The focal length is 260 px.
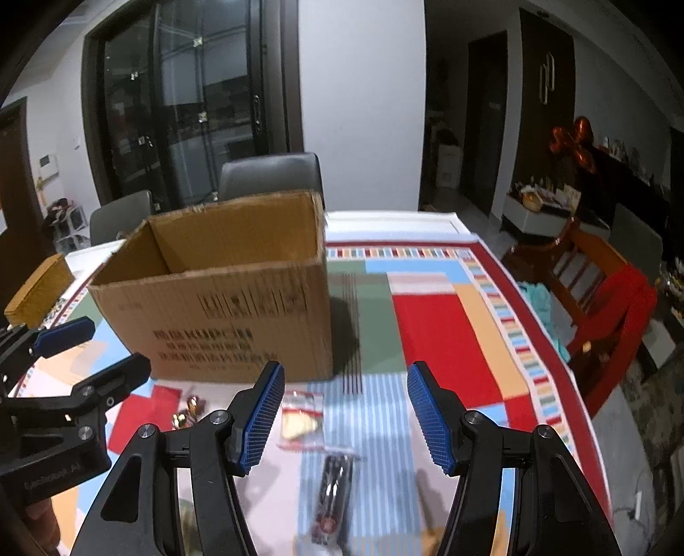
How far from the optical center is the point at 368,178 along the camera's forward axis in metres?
1.236

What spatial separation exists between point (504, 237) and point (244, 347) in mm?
2470

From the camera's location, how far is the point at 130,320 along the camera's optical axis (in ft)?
0.592

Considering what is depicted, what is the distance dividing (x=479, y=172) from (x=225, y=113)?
262.8 centimetres

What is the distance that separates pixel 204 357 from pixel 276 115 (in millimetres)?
1322

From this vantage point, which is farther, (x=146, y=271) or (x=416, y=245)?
(x=416, y=245)

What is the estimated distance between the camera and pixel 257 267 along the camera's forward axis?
0.161m

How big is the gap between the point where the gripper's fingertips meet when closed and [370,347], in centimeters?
17.2

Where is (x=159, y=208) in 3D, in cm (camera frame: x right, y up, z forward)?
(-130.2, 60.5, 143.8)

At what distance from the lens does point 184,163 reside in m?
1.229

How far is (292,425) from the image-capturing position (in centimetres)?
21.4

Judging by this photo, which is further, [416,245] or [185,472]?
[416,245]

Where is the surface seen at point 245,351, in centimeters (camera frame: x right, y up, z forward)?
(-8.8, -5.0, 21.6)

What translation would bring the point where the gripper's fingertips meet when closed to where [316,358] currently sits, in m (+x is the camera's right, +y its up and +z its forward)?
(-0.027, -0.020, 0.099)

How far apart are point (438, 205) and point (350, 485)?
9.219 ft

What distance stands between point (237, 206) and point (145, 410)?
0.263 m

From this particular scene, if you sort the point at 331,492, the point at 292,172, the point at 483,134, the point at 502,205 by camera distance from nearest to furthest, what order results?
1. the point at 331,492
2. the point at 292,172
3. the point at 502,205
4. the point at 483,134

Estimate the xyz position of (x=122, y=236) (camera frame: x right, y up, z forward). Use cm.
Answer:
(-78.2, 20.3, 65.9)

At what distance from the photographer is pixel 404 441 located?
0.209 metres

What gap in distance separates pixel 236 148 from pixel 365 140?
71.0 cm

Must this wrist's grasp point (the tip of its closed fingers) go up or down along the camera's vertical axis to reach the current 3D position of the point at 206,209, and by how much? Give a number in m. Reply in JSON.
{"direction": "up", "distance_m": 0.136}

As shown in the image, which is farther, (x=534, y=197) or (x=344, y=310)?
(x=534, y=197)

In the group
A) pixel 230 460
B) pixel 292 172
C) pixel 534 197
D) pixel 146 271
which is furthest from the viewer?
pixel 534 197

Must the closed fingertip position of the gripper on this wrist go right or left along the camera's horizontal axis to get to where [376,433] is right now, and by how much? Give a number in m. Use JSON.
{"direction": "right", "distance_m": 0.027}

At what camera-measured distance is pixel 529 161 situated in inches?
66.16

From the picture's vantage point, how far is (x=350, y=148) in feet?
3.713

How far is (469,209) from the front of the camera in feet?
8.377
